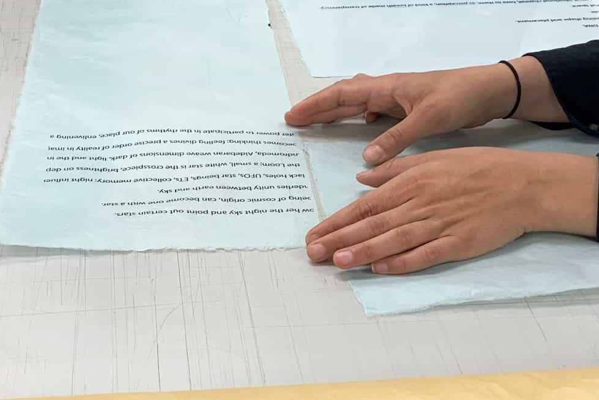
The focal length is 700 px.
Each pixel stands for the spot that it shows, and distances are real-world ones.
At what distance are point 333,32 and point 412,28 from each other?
0.33 feet

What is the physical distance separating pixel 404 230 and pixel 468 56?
335 millimetres

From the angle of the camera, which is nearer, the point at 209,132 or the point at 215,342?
the point at 215,342

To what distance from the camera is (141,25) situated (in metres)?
0.84

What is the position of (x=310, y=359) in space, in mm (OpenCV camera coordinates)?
(8, 115, 500)

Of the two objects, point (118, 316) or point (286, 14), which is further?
point (286, 14)

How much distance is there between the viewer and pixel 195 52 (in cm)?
81

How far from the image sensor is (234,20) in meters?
0.86

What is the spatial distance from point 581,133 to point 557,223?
182 millimetres

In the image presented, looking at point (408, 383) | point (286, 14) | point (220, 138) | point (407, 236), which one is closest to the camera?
point (408, 383)

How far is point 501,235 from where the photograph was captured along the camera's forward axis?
1.94 feet

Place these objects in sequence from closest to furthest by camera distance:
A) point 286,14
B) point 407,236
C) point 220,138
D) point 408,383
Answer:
point 408,383 → point 407,236 → point 220,138 → point 286,14

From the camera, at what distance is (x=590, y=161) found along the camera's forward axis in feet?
2.03

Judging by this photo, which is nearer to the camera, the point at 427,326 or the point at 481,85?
the point at 427,326

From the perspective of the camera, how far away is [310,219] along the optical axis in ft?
2.03

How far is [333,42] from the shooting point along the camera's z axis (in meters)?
0.85

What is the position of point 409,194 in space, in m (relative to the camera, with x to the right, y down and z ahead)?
(0.09, 0.00, 0.60)

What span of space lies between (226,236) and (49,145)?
206 millimetres

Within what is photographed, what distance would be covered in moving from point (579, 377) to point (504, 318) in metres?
0.08

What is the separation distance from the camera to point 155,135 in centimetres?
68

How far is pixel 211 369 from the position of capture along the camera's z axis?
488mm

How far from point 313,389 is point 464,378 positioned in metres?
0.10

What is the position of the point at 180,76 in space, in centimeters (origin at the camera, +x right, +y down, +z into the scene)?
(-13, -14, 77)
